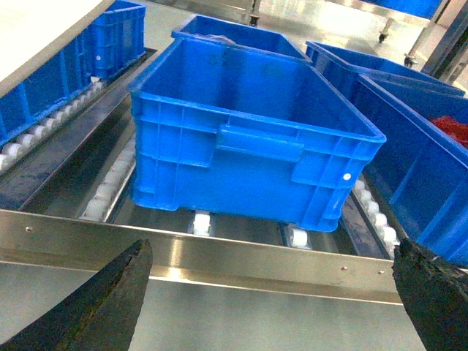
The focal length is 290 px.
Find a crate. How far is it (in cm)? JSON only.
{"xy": [246, 133], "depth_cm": 33.7}
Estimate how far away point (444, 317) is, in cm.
7.5
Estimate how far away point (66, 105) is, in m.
0.641
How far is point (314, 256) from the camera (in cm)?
45.6
